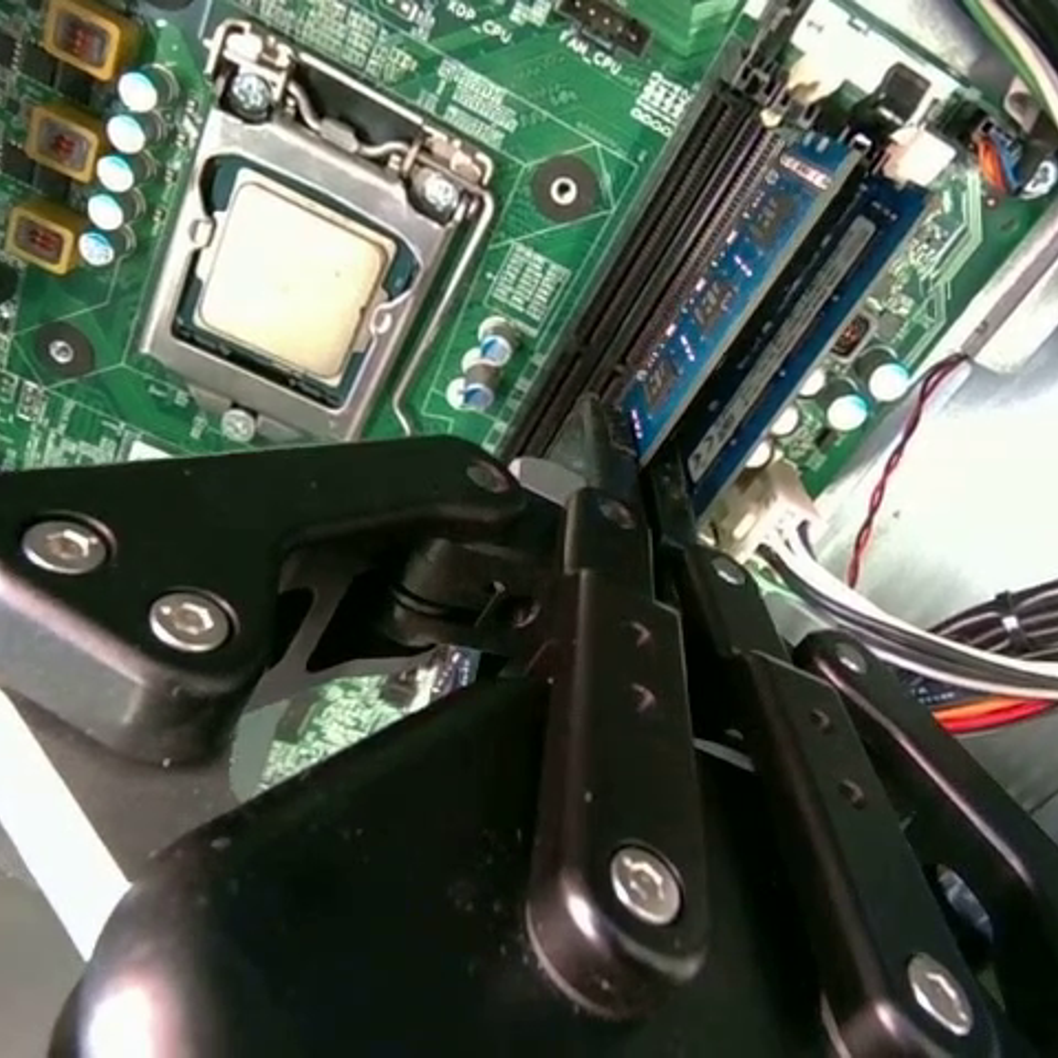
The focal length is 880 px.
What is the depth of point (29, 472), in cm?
8.0
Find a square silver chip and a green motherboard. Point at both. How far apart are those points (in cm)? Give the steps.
Square silver chip: at (294, 274), depth ≈ 16.1 cm
Green motherboard: at (503, 113), depth ≈ 15.2 cm
Offset across the image ≈ 4.7 cm
Depth offset = 16.1 − 15.2 = 0.9 cm
Total distance = √(offset across the image² + depth offset²) = √(4.7² + 0.9²) = 4.8 cm
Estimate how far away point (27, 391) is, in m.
0.181
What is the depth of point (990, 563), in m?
0.222
